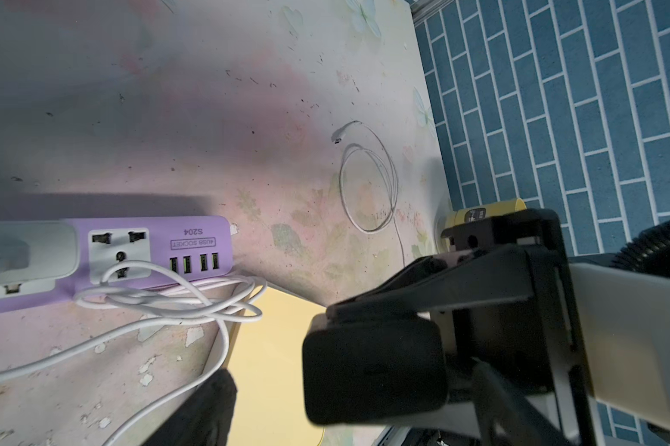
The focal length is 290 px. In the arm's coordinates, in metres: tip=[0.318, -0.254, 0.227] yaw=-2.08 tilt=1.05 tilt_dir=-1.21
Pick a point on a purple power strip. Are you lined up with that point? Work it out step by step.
Purple power strip: at (216, 242)
Spot straight below the gripper: (353, 370)
Gap right in the image ≈ 0.028 m (measured in the arm's xy plane; from this camera angle, the point appears left of the landing spot)
Gap up in the image ≈ 0.060 m
Image right, in the arm's axes = (cos(yaw), sin(yaw)) = (cos(-2.08), sin(-2.08)) = (-0.487, -0.873)
Image up, in the arm's axes = (-sin(yaw), cos(yaw)) = (0.873, -0.487)
Move = gap right · image right + gap up · image up = 0.028 · (-0.487, -0.873) + 0.060 · (0.873, -0.487) = (0.039, -0.054) m
Goal = tip + move = (0.318, -0.254) + (0.039, -0.054) = (0.357, -0.308) m
Distance to move = √(0.039² + (-0.054)²) = 0.067 m
Lined up (within 0.02 m)? 0.067 ≥ 0.02, so no
